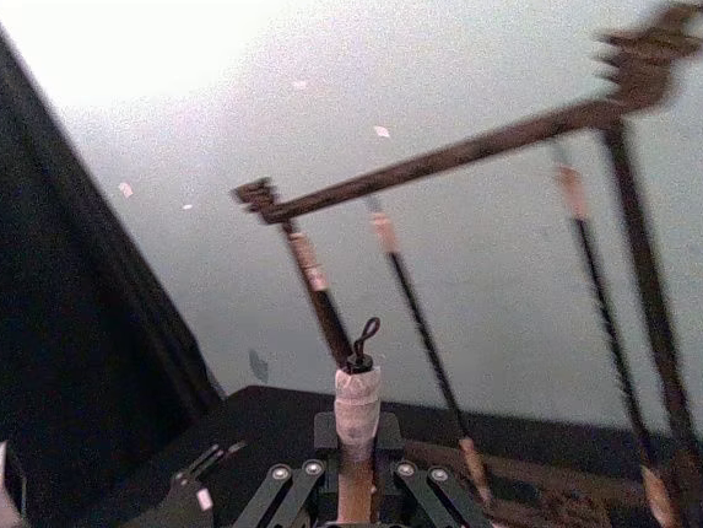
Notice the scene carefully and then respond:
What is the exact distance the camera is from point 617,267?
1.402 feet

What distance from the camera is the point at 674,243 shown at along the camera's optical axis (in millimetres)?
393

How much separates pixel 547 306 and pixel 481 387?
0.512 feet

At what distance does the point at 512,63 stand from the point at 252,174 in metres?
0.383

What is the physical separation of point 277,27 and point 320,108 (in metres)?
0.097

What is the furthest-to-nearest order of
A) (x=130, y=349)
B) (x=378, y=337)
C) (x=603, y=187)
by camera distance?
(x=130, y=349) → (x=378, y=337) → (x=603, y=187)

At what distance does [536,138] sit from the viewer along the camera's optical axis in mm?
242

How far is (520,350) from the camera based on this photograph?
53.1 cm

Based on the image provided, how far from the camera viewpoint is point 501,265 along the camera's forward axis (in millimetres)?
498

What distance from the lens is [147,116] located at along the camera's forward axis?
0.759m

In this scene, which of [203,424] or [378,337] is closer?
[378,337]

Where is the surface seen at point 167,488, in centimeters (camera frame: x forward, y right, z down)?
(74.1, -29.1, 35.4)

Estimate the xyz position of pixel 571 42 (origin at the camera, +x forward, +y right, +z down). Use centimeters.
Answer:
(37.1, 16.5, -16.7)

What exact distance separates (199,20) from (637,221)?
1.830ft

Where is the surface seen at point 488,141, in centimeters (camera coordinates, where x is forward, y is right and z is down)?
(25.8, 7.2, -6.4)

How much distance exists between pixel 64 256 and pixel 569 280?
0.909 meters

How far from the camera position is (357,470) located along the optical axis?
145 mm

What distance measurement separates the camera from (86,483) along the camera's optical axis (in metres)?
0.895

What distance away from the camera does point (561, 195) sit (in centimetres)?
42.9

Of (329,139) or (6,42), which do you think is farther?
(6,42)

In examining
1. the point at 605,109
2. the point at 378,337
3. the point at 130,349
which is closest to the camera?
the point at 605,109

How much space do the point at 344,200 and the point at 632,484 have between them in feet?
0.845

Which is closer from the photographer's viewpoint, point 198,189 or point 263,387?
point 198,189
